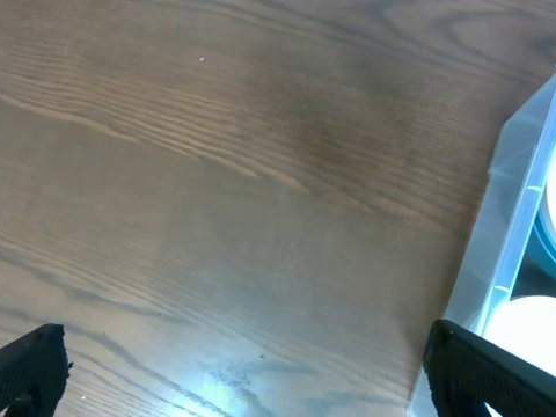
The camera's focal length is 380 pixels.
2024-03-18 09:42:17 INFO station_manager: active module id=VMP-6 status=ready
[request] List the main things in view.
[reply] tabletop, translucent bluish bin, round white and blue items, black gripper fingers
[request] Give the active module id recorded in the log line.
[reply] VMP-6
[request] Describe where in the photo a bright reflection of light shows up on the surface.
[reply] near the bottom, left of centre
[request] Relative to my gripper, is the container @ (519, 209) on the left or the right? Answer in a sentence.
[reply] Compared with the jaws, the container @ (519, 209) is off to the right.
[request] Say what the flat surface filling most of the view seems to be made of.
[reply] wood, or a wood-grain laminate
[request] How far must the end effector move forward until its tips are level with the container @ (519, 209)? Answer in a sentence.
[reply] Along the gripper's pointing direction, the container @ (519, 209) lies ahead of the fingertips by 17.0 centimeters.
